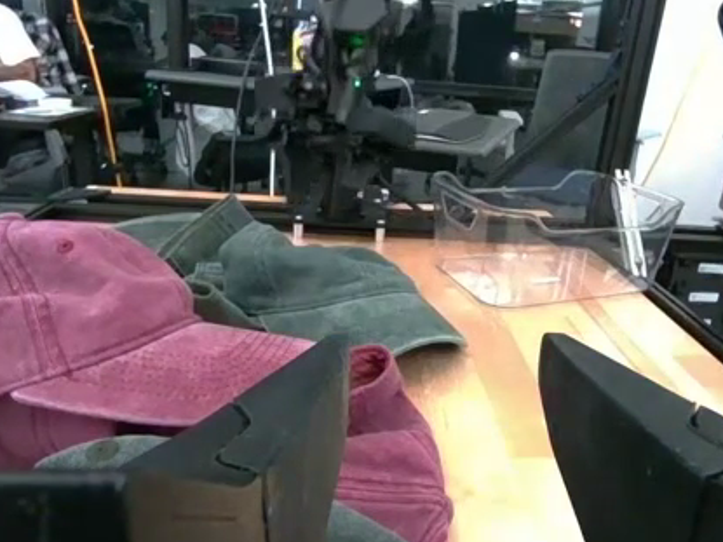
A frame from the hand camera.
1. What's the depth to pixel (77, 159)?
Approx. 209.5 cm.
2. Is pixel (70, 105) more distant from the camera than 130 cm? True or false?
True.
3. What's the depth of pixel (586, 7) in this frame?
Approx. 307.9 cm.
